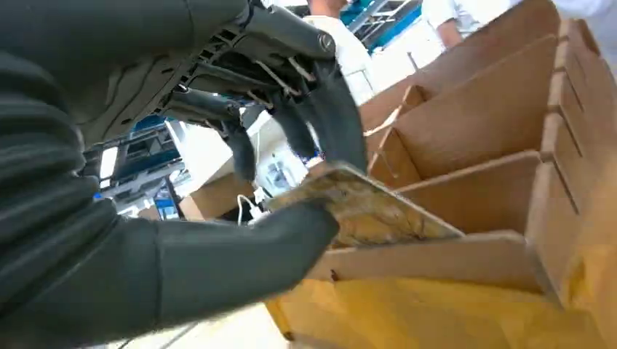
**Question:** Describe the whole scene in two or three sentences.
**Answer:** A black robotic hand holds a thin, flat, yellowish-brown item beside a brown box divided into compartments. The view is tilted, with a yellow surface below the box. People and blurry equipment can be seen in the bright background.

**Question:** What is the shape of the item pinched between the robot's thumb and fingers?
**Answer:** It is a thin, flat sheet with straight edges.

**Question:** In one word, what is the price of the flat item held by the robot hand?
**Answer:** Unknown

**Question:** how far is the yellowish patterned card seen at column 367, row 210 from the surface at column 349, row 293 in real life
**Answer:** The distance is about 2.8 inches.

